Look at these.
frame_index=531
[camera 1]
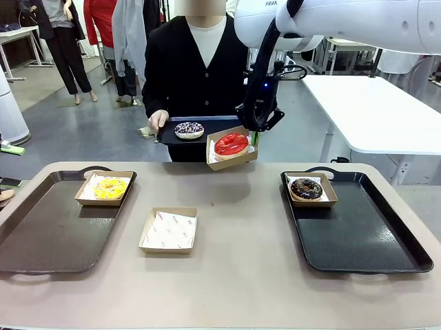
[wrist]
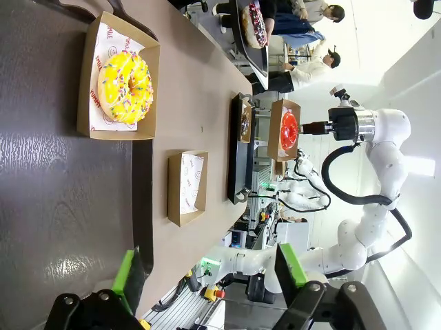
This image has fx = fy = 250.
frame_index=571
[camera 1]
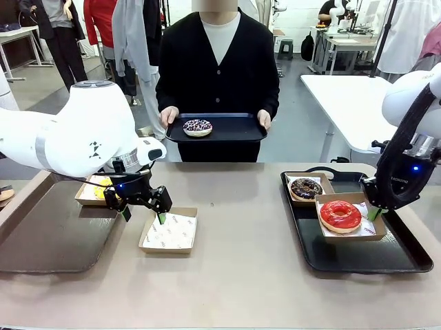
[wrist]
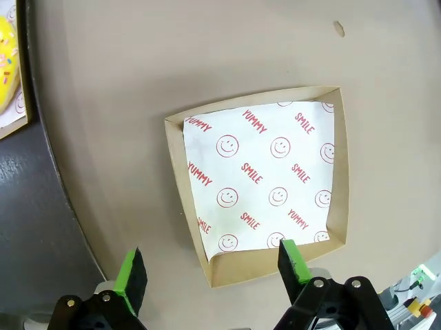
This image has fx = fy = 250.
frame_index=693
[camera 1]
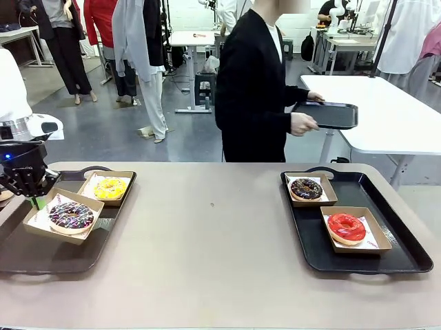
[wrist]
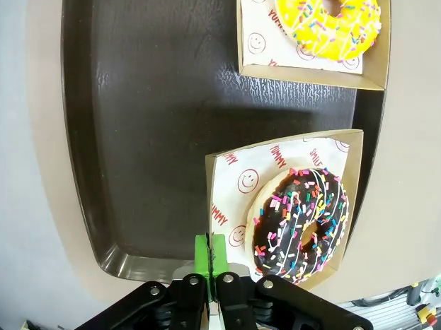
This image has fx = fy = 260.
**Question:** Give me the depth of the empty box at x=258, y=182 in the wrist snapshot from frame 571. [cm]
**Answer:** 21.0 centimetres.

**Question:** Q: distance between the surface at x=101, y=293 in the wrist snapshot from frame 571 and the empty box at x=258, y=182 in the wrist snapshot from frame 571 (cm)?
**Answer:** 15.4 centimetres or so.

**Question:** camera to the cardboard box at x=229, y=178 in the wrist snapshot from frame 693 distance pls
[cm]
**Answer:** Estimated at 15.4 centimetres.

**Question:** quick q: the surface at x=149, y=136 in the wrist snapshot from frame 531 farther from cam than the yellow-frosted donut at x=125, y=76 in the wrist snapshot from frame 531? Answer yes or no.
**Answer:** yes

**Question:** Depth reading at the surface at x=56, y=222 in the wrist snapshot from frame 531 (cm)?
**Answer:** 23.3 centimetres or so.

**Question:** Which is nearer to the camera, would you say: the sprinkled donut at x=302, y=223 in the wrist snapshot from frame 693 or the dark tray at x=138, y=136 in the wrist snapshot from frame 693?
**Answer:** The sprinkled donut sits closer.

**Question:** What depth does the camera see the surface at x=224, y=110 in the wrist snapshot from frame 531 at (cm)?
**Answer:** 78.1 centimetres or so.

